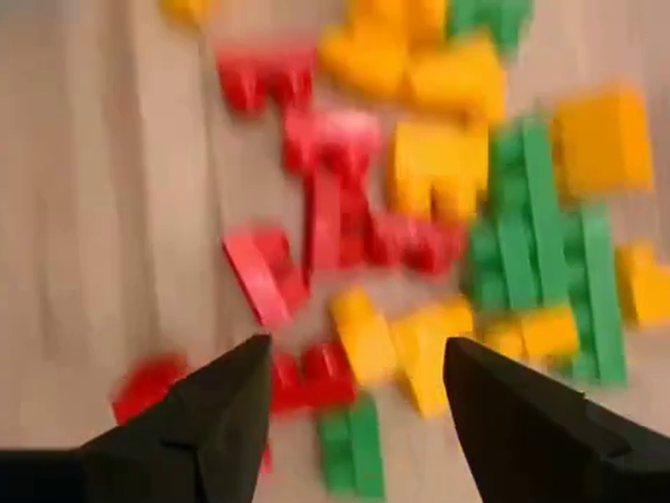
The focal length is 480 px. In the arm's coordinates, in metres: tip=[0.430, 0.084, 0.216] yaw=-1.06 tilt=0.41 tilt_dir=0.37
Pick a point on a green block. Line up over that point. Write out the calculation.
Green block: at (593, 296)
Where the gripper would land: (314, 311)
Error right in the image ≈ 0.189 m
Error up in the image ≈ 0.011 m
Image right, in the arm's axes = (cos(yaw), sin(yaw)) = (cos(-1.06), sin(-1.06)) = (0.489, -0.872)
Image up, in the arm's axes = (-sin(yaw), cos(yaw)) = (0.872, 0.489)
Move = error right * image right + error up * image up = 0.189 * (0.489, -0.872) + 0.011 * (0.872, 0.489) = (0.102, -0.159) m
Target = tip + move = (0.430, 0.084) + (0.102, -0.159) = (0.532, -0.075) m
Distance to move = sqrt(0.102^2 + (-0.159)^2) = 0.189 m
Lined up to begin with (within 0.02 m)? 0.189 >= 0.02, so no
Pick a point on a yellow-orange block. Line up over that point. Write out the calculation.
Yellow-orange block: at (361, 323)
Where the gripper would land: (314, 311)
Error right in the image ≈ 0.028 m
Error up in the image ≈ -0.007 m
Image right, in the arm's axes = (cos(yaw), sin(yaw)) = (cos(-1.06), sin(-1.06)) = (0.489, -0.872)
Image up, in the arm's axes = (-sin(yaw), cos(yaw)) = (0.872, 0.489)
Move = error right * image right + error up * image up = 0.028 * (0.489, -0.872) + (-0.007) * (0.872, 0.489) = (0.008, -0.028) m
Target = tip + move = (0.430, 0.084) + (0.008, -0.028) = (0.438, 0.056) m
Distance to move = sqrt(0.008^2 + (-0.028)^2) = 0.029 m
Lined up to begin with (within 0.02 m)? 0.029 >= 0.02, so no
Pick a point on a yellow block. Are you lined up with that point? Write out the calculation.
Yellow block: at (601, 120)
Where the gripper would land: (314, 311)
Error right in the image ≈ 0.182 m
Error up in the image ≈ 0.125 m
Image right, in the arm's axes = (cos(yaw), sin(yaw)) = (cos(-1.06), sin(-1.06)) = (0.489, -0.872)
Image up, in the arm's axes = (-sin(yaw), cos(yaw)) = (0.872, 0.489)
Move = error right * image right + error up * image up = 0.182 * (0.489, -0.872) + 0.125 * (0.872, 0.489) = (0.198, -0.098) m
Target = tip + move = (0.430, 0.084) + (0.198, -0.098) = (0.628, -0.014) m
Distance to move = sqrt(0.198^2 + (-0.098)^2) = 0.221 m
Lined up (within 0.02 m)? 0.221 >= 0.02, so no
